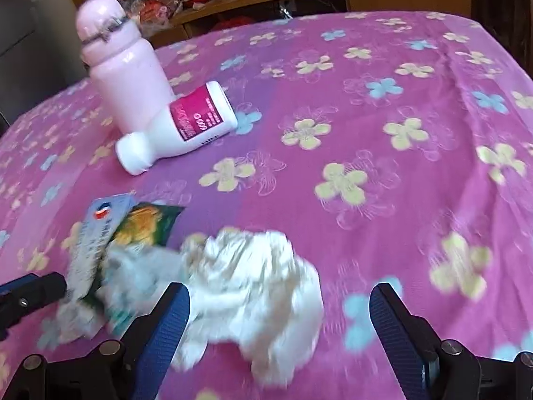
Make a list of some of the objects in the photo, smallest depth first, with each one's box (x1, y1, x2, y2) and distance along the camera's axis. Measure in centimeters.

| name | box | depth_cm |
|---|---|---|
| crumpled white tissue | [97, 228, 323, 385] | 14.0 |
| white plastic bottle | [116, 81, 238, 176] | 22.7 |

